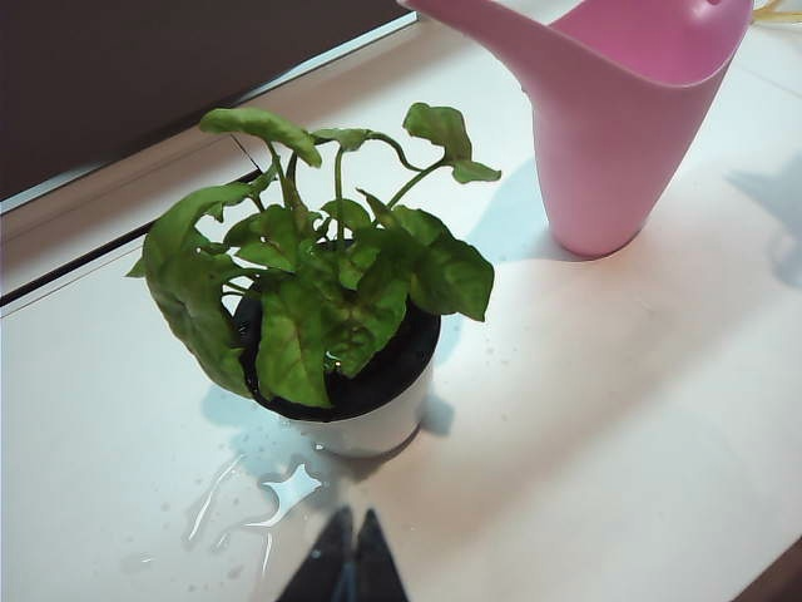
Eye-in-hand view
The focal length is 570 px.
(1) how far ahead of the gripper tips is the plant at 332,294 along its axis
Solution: Around 0.174 meters to go.
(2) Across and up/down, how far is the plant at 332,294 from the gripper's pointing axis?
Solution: Shift 0.030 meters to the left and 0.049 meters down.
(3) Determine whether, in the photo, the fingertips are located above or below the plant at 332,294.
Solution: The fingertips appear below the plant at 332,294 in the photo.
